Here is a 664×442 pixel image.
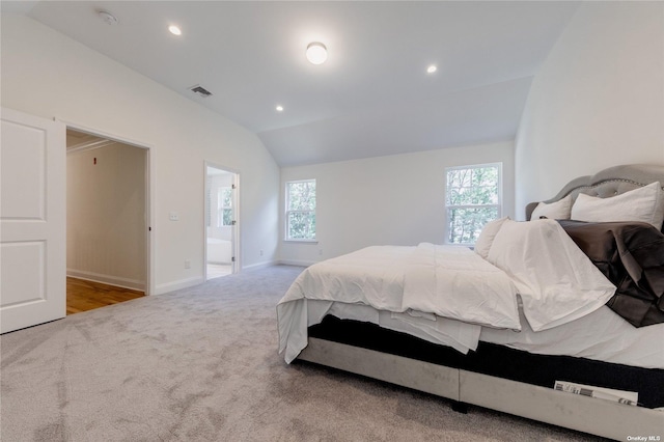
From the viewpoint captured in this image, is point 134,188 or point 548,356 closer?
point 548,356

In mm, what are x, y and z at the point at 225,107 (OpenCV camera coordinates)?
(-1760, -1880, 3945)

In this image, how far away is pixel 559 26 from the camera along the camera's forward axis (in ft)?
7.24

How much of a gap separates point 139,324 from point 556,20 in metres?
4.82

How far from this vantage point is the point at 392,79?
3.09 m

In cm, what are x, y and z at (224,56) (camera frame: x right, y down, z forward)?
(-123, -188, 273)

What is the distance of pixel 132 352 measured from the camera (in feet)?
5.95

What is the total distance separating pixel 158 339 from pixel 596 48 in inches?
161

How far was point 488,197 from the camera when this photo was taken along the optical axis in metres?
4.23

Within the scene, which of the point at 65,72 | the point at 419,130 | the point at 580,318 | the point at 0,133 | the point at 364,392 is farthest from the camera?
the point at 419,130

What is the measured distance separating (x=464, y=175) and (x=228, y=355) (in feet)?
14.8

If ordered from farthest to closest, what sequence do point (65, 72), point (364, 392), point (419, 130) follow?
1. point (419, 130)
2. point (65, 72)
3. point (364, 392)

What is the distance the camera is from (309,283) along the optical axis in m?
1.56

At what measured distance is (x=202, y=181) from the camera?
393cm

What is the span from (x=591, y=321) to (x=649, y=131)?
3.80ft

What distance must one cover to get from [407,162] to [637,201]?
3.68m

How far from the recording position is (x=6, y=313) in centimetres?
209

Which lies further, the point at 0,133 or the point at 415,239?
the point at 415,239

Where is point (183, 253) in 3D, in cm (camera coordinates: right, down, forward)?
(-228, 50, 364)

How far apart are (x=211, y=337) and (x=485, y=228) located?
274 cm

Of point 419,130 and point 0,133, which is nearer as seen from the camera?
point 0,133

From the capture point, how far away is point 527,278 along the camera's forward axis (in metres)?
1.21

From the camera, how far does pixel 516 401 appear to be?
1.14 meters
